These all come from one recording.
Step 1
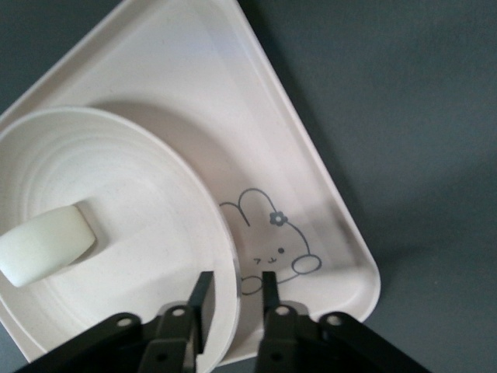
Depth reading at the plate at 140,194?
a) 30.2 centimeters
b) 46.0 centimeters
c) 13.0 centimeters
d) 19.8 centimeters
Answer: d)
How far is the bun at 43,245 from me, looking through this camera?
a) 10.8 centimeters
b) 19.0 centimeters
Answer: b)
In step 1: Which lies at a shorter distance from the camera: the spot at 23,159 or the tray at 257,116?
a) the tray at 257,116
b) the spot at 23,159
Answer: a)
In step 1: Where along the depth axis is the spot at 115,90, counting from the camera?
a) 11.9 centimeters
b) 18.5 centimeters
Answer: b)
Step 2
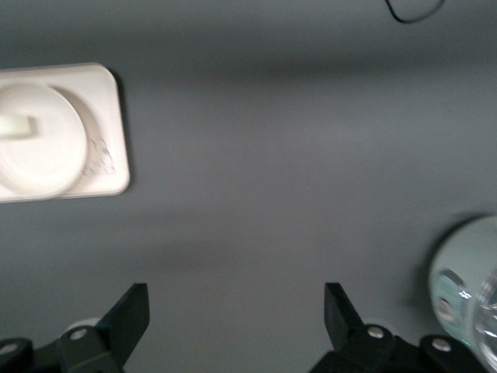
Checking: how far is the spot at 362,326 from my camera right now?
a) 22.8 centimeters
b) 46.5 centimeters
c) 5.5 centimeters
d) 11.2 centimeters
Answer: d)
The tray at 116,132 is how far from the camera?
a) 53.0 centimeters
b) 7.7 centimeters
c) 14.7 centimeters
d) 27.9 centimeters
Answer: a)
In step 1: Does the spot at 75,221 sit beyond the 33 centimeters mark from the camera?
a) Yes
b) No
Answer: b)
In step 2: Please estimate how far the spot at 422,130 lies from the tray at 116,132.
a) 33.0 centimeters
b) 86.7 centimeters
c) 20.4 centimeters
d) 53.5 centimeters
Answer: d)
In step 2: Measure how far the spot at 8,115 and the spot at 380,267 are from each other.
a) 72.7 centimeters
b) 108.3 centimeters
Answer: a)
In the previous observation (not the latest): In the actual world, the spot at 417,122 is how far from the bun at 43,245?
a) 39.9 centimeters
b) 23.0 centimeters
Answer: b)
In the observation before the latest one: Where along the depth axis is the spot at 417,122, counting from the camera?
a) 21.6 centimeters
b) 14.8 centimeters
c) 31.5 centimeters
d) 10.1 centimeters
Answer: b)
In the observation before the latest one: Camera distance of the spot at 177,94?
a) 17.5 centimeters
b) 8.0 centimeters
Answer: a)
